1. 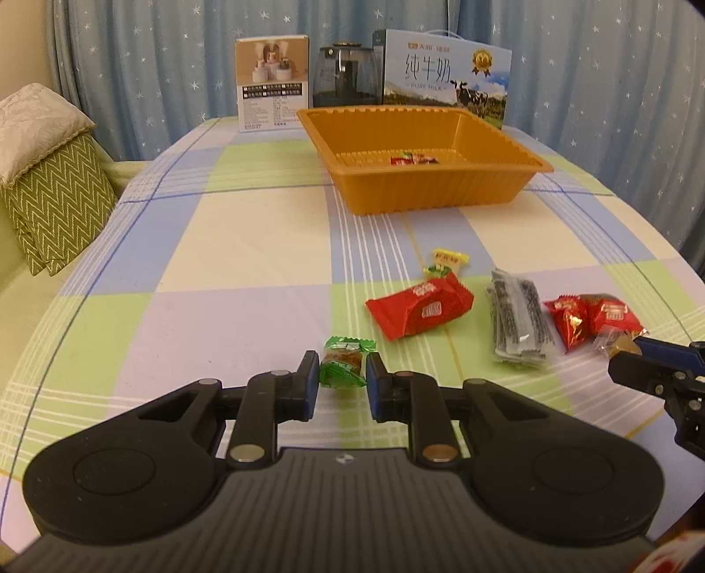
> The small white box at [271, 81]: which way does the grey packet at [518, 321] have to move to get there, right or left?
Left
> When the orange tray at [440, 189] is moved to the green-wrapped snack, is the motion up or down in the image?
Down
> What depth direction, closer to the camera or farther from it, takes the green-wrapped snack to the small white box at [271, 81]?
Farther
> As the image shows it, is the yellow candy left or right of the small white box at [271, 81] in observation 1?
Right
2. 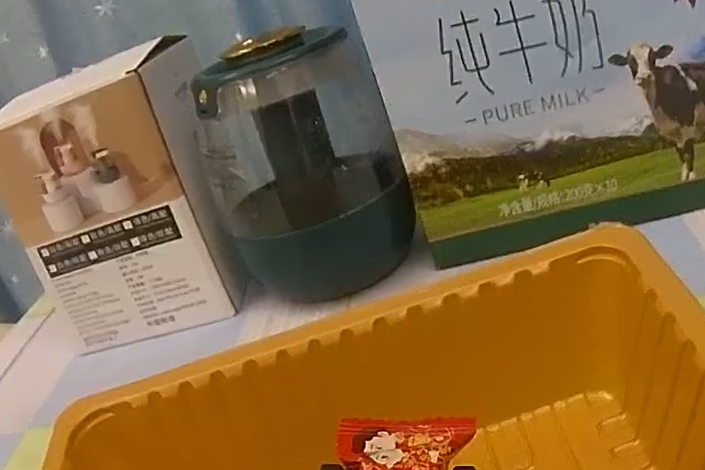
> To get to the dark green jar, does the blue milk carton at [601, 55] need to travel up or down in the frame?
Down
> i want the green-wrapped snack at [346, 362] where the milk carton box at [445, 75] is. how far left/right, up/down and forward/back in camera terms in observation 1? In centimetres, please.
19.5 cm to the right, then 43.3 cm up, then 37.0 cm forward
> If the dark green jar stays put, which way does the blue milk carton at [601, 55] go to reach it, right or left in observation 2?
Left
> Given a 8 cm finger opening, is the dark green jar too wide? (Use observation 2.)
Yes
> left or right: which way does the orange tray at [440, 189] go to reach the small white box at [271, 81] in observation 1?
Left
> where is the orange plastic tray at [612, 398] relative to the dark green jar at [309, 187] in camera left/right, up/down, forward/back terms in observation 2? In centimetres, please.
14.5 cm to the right, then 11.1 cm down, then 12.4 cm back
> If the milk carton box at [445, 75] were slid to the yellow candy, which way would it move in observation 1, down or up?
Down
